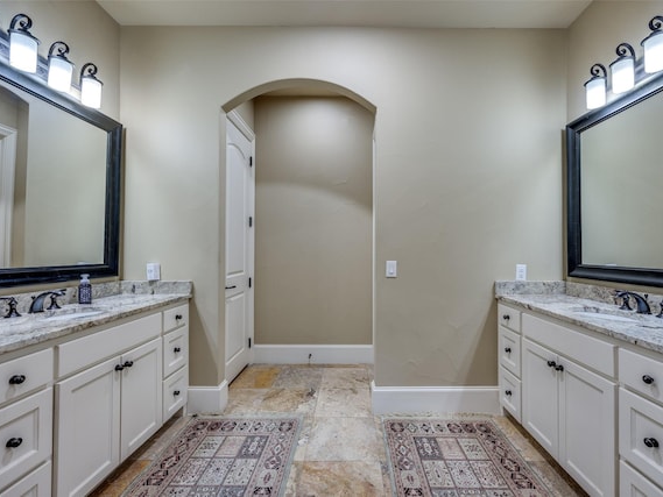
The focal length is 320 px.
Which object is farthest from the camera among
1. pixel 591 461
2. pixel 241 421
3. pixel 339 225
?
pixel 339 225

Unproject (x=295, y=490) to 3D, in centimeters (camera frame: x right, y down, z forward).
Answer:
(-17, 120, 157)

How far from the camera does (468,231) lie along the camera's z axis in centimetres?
228

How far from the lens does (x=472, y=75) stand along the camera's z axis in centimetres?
230

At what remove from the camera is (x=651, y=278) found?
1.59 metres

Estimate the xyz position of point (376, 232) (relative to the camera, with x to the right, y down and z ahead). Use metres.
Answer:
(0.34, -0.12, 2.30)

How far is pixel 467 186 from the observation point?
2280mm

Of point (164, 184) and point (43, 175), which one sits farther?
point (164, 184)

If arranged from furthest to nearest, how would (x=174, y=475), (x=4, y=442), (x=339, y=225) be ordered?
(x=339, y=225), (x=174, y=475), (x=4, y=442)

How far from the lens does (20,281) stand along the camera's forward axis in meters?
1.68

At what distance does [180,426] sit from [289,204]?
2088 mm

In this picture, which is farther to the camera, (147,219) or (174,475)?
(147,219)

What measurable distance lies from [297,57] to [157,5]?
3.17ft

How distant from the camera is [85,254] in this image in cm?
208

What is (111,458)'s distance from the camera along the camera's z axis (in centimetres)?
161

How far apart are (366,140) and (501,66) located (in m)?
1.35

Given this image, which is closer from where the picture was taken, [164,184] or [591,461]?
[591,461]

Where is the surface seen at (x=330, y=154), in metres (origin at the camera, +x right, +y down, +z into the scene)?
(0.00, -0.98, 3.28)

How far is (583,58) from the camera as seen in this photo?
2.12 m

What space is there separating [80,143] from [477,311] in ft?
9.39

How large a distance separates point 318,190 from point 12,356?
8.35ft

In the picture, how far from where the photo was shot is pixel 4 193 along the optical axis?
5.30ft

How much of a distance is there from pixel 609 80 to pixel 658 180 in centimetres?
77
